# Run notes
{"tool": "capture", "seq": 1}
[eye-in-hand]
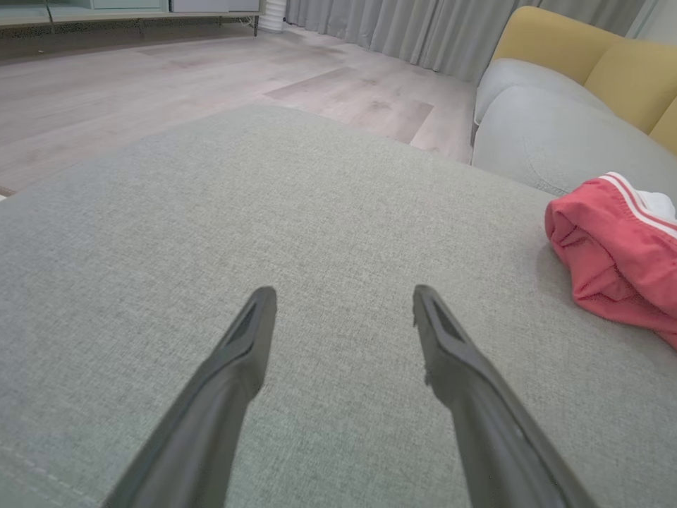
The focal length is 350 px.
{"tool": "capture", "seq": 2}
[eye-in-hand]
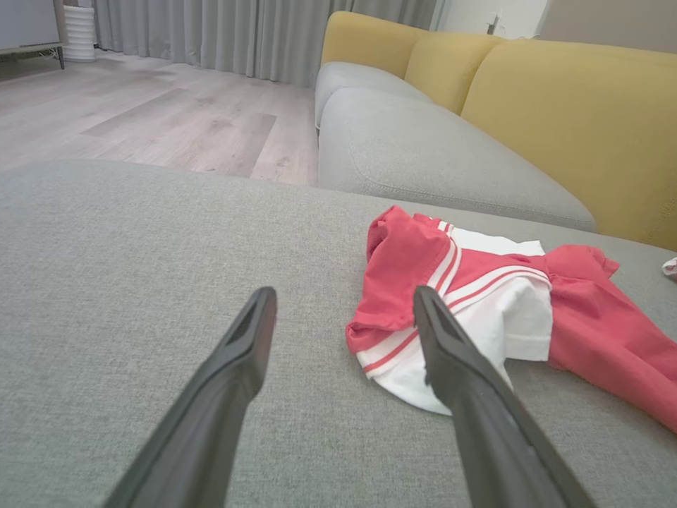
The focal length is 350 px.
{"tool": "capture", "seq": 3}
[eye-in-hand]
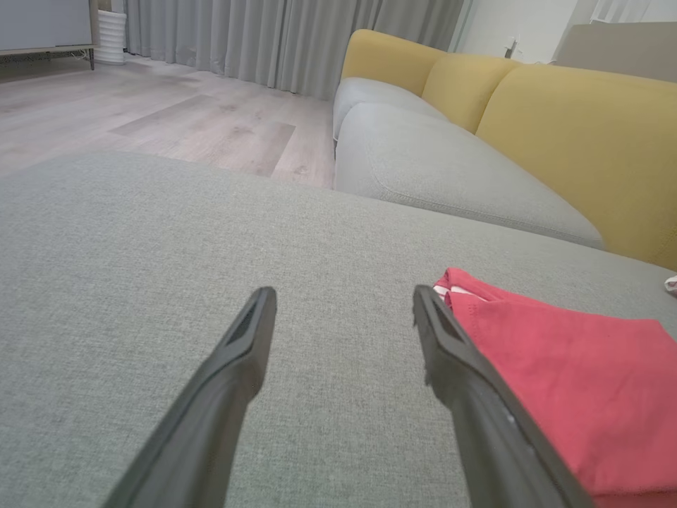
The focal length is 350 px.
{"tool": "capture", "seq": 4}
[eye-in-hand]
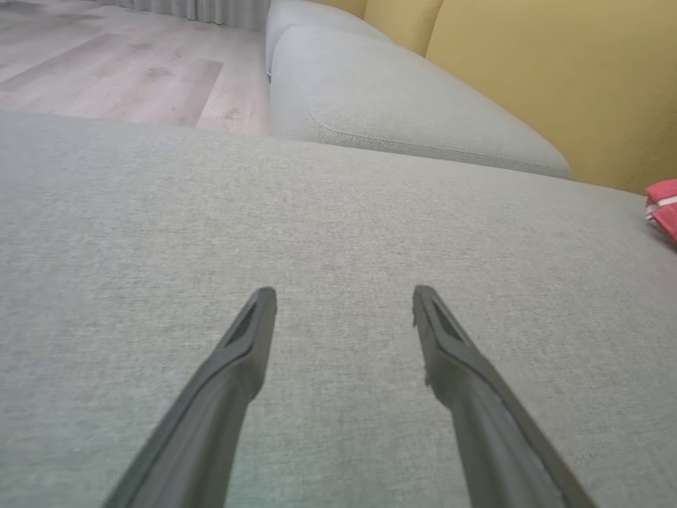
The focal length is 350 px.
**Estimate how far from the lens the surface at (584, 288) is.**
Approx. 0.233 m.

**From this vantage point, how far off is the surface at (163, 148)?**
Approx. 0.283 m.

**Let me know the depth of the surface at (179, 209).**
Approx. 0.215 m.

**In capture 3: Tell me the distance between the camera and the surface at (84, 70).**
Approx. 2.361 m.

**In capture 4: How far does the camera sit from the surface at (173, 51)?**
Approx. 2.032 m.

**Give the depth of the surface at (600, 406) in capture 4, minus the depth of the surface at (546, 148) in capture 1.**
-0.525 m.

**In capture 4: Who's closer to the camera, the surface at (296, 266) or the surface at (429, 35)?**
The surface at (296, 266).

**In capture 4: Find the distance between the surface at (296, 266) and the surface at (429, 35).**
Approx. 1.636 m.

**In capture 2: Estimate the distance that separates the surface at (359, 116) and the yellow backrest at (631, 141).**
Approx. 0.651 m.

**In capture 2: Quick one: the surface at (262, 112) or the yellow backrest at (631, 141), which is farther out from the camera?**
The surface at (262, 112).

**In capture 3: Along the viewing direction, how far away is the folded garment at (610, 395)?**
Approx. 0.203 m.

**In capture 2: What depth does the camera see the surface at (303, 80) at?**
Approx. 3.437 m.

